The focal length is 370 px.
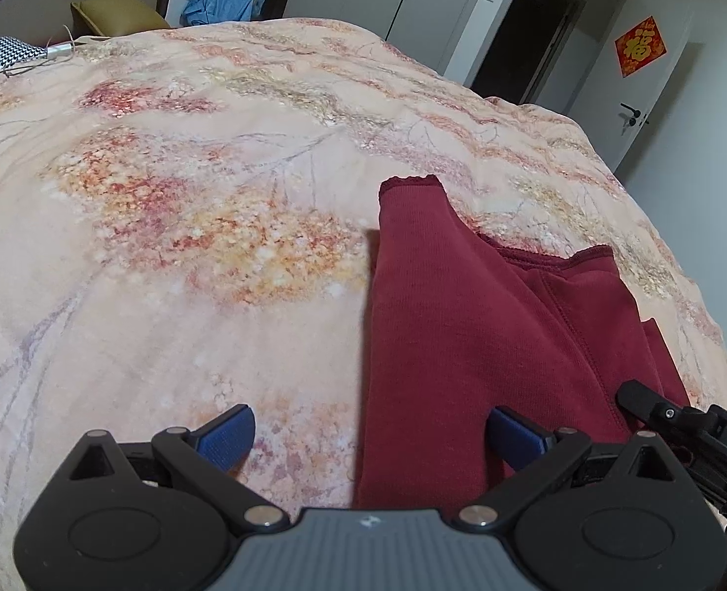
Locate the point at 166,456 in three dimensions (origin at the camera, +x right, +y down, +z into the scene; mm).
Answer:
(-49, 39, 74)

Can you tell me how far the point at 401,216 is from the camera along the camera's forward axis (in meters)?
0.209

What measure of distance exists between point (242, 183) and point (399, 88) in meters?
0.722

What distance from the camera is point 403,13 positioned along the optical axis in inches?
80.56

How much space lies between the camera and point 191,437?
0.310 feet

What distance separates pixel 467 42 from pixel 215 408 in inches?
113.03

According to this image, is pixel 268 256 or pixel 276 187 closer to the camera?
pixel 268 256

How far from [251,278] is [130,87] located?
0.428 m

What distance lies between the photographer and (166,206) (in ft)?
0.733

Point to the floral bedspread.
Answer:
(195, 226)

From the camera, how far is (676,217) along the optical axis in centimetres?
150.4

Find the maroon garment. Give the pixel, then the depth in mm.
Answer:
[491, 334], 155 mm

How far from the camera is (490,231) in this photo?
0.352 metres

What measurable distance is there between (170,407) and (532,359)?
16.3 centimetres

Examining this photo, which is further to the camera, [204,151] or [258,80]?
[258,80]

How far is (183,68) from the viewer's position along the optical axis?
1.556 feet

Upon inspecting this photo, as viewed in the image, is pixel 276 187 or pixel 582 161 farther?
pixel 582 161

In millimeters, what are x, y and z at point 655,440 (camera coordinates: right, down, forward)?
(80, 38, 71)

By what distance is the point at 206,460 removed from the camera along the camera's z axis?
0.076m
